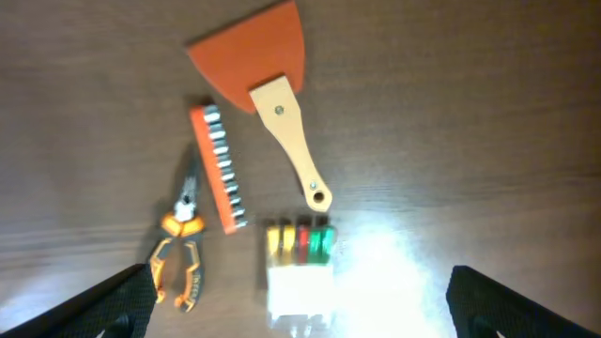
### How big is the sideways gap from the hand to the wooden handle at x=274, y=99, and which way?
2.1 cm to the left.

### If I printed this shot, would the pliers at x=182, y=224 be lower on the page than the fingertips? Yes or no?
No.

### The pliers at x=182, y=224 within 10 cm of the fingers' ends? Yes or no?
No.

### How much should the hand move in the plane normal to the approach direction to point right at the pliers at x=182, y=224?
10.7 cm to the left, 9.3 cm down.

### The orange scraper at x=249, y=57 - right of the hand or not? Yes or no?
No.

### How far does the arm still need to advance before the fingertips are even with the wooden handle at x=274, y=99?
Roughly 18.9 cm.

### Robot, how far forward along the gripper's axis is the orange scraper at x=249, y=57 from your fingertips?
Roughly 19.9 cm.

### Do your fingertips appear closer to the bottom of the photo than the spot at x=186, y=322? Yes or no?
No.

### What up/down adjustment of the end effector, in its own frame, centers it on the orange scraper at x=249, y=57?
4.9 cm up.

